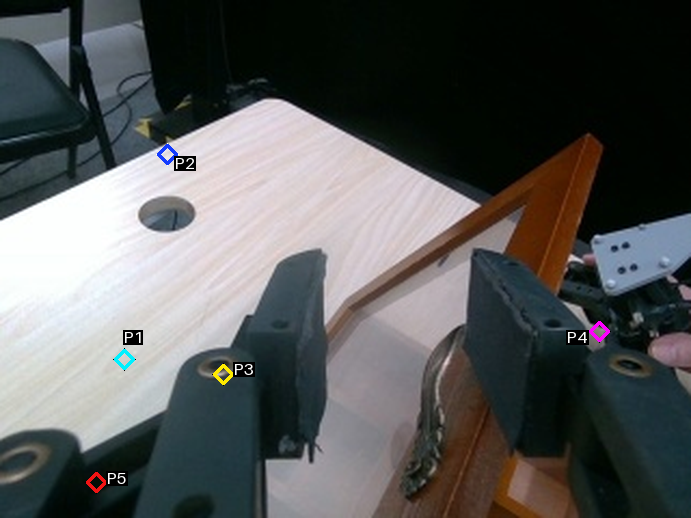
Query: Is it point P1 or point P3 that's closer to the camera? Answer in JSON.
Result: {"value": "point P3"}
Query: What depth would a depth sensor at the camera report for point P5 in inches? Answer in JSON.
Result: {"value_in": 2.5}
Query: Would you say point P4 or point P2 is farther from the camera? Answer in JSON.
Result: {"value": "point P2"}
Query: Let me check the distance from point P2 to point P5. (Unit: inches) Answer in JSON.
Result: {"value_in": 19.1}
